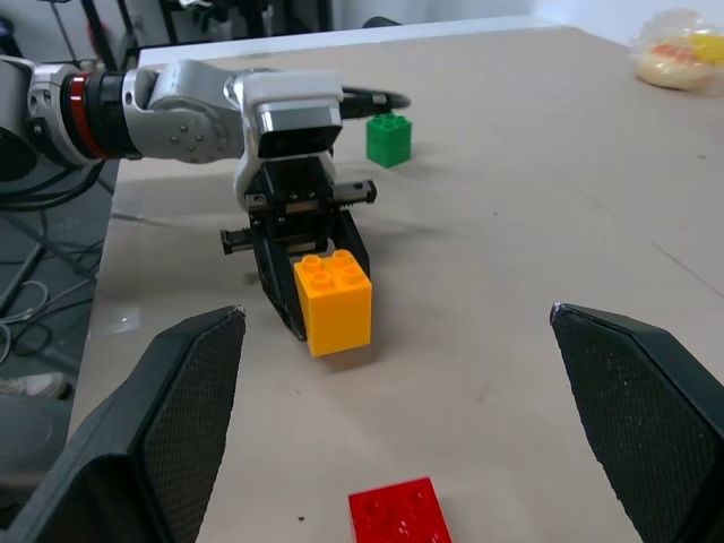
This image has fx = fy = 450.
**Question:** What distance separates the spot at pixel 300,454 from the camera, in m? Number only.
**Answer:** 0.205

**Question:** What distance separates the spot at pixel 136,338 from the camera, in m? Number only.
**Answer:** 0.264

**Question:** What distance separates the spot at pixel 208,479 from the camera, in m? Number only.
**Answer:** 0.076

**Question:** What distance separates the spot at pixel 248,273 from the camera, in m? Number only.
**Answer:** 0.307

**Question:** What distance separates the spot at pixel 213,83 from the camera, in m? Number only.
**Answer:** 0.290

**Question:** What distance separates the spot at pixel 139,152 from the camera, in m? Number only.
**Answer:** 0.302

